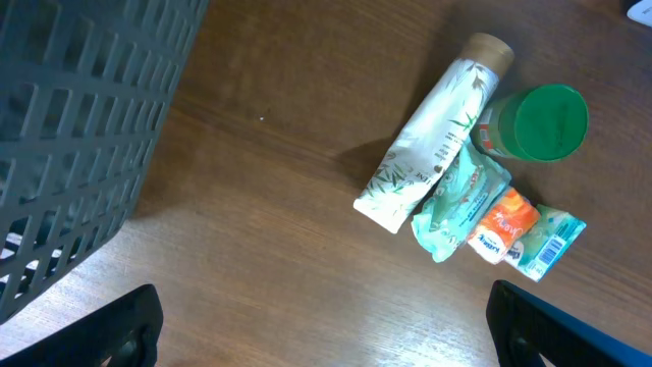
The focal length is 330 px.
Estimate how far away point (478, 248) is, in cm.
35.8
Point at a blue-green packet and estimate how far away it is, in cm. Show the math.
Pixel: (540, 248)
Edge pixels: (524, 275), (563, 211)
Span in the image = √((563 − 524)² + (275 − 211)²) = 75 px
Physical span ≈ 7.5 cm
Depth = focal length × physical span / span in the image = 330 × 7.5 / 75 = 33.0 cm
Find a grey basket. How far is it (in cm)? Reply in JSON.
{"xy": [94, 52], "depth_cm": 17.1}
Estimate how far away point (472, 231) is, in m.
0.349
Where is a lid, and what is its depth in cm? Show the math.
Pixel: (551, 123)
Edge pixels: (551, 85), (551, 160)
Span in the image = 160 − 85 = 75 px
Physical span ≈ 6.4 cm
Depth = focal length × physical span / span in the image = 330 × 6.4 / 75 = 28.2 cm
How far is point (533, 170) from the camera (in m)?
0.372
